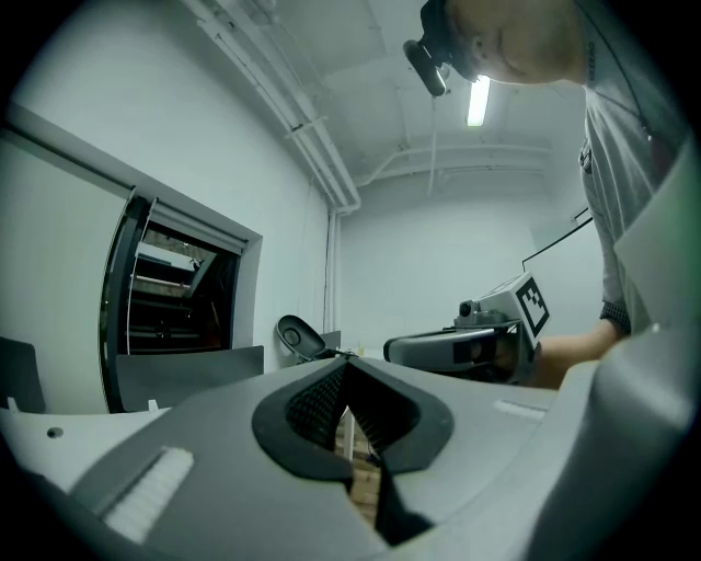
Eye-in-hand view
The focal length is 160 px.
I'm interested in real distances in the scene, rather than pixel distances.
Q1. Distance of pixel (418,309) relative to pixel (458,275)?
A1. Around 66 cm.

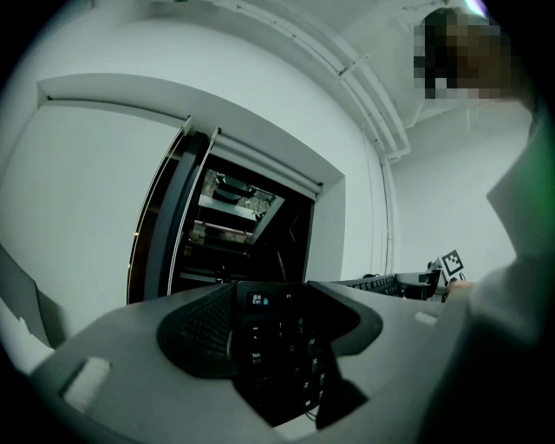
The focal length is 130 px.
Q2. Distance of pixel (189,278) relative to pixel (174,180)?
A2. Around 70 cm.

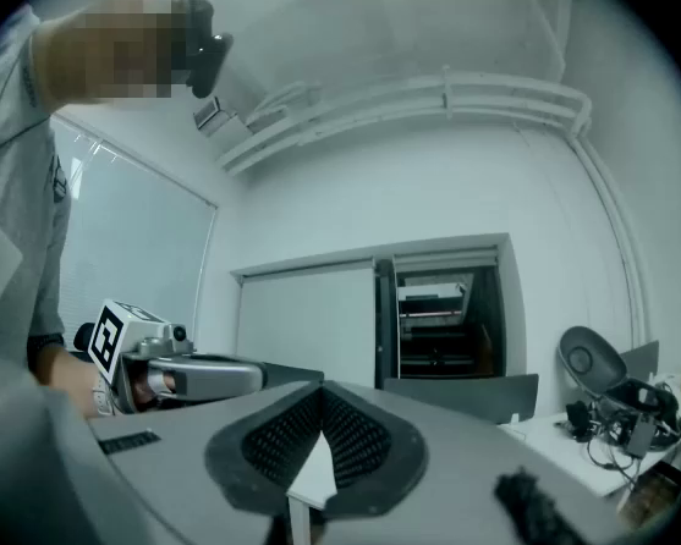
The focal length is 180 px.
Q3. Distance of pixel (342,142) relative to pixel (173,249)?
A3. Around 176 cm.

